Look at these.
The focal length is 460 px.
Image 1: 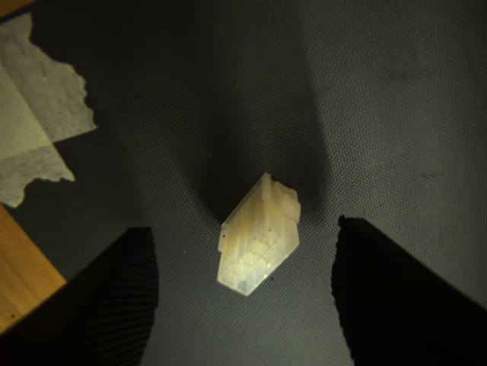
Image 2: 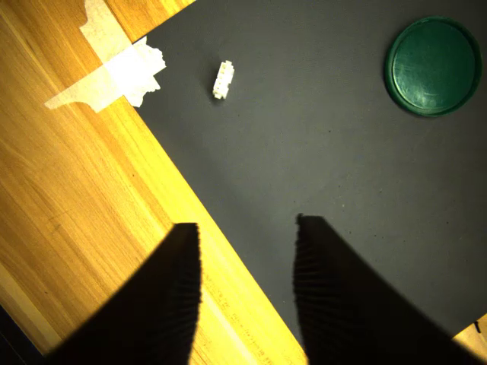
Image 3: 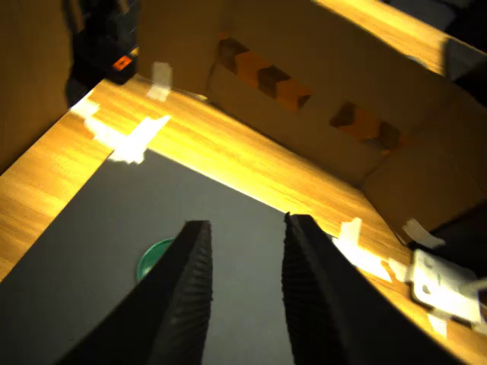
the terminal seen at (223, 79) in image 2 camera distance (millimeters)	356
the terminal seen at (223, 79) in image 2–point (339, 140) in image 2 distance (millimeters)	112
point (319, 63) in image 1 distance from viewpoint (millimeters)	141
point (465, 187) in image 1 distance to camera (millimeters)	162
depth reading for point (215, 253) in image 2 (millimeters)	388
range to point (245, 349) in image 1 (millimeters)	203
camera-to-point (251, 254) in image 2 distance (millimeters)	392
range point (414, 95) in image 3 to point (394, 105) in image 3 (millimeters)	28
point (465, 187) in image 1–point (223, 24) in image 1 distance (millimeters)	99
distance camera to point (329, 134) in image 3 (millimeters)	610
